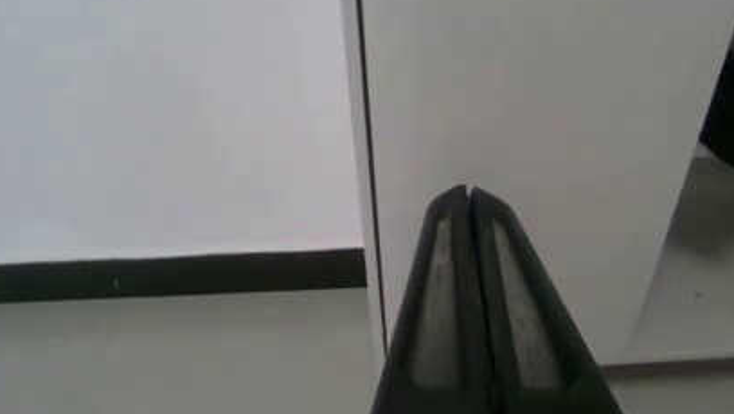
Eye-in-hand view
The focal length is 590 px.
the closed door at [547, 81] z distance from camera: 14.1 inches
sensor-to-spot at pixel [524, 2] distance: 12.9 inches
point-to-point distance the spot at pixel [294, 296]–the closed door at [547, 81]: 20.9 inches
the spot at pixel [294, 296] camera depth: 31.7 inches
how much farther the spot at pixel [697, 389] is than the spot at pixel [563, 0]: 11.6 inches
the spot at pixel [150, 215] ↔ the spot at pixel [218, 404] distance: 9.6 inches
